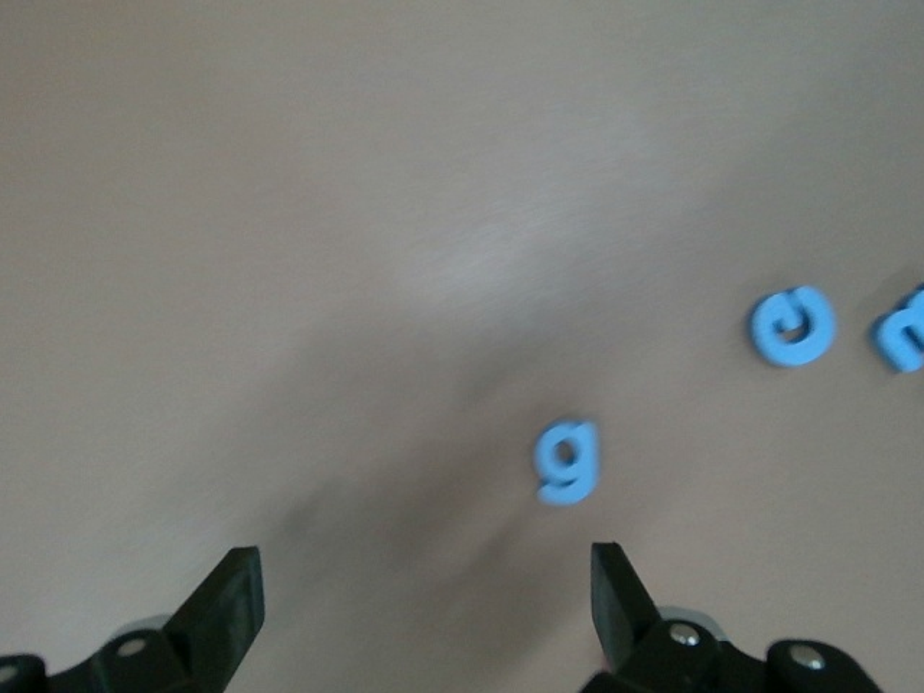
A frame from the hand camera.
The lateral and vertical move bringing the gripper in line with the blue curled letter at (900, 331) is 191 mm right and 59 mm up.
The blue curled letter at (900, 331) appears at a camera distance of 228 mm.
